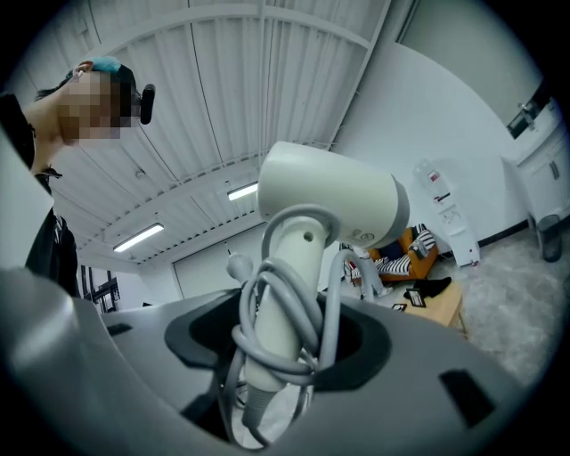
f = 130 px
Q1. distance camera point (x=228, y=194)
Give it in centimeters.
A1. 189.9

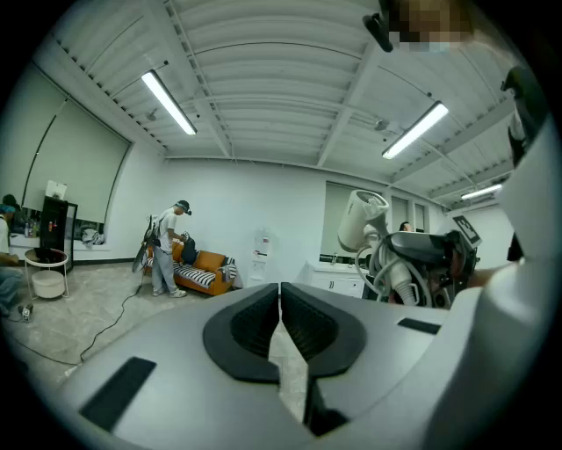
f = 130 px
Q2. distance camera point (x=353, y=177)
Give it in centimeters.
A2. 263.0

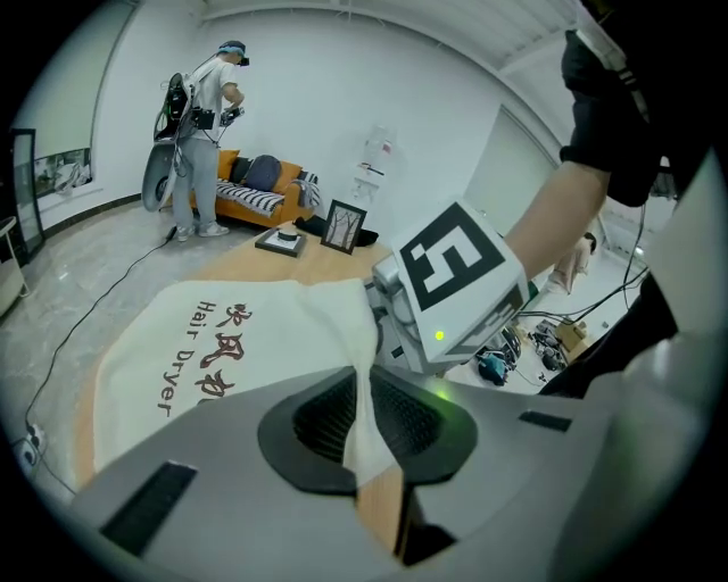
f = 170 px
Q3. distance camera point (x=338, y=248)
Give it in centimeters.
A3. 52.9

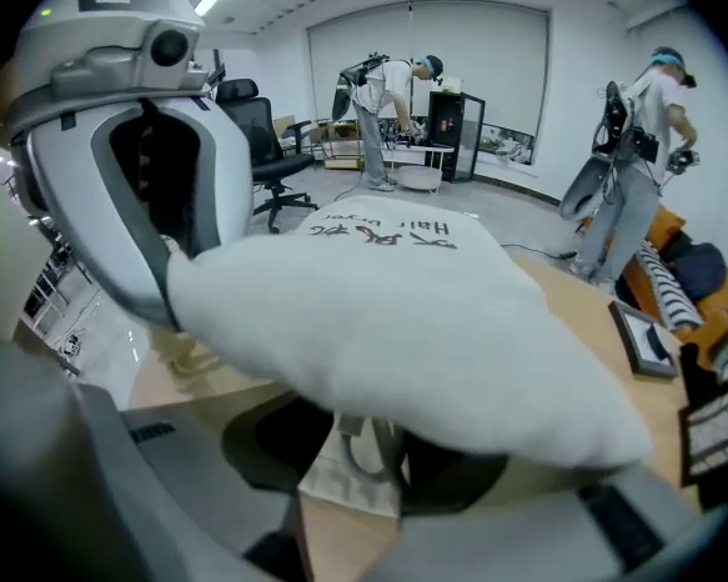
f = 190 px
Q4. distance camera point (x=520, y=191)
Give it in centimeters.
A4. 179.8

